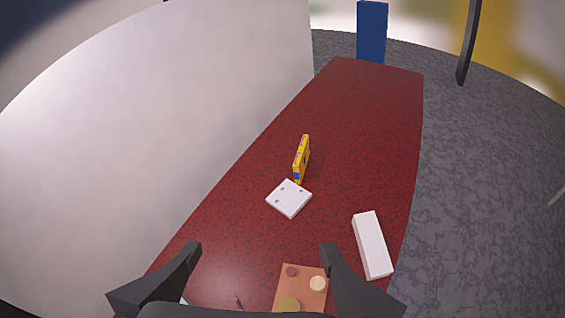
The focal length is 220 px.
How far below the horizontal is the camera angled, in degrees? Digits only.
46

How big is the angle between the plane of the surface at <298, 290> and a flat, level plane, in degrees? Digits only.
0

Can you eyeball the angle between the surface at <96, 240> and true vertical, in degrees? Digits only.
0

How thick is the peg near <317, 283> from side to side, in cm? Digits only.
3.0

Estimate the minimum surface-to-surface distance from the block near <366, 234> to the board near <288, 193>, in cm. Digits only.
11.9

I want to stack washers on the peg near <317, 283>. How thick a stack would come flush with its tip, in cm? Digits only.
3.0

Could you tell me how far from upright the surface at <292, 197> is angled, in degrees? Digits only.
90

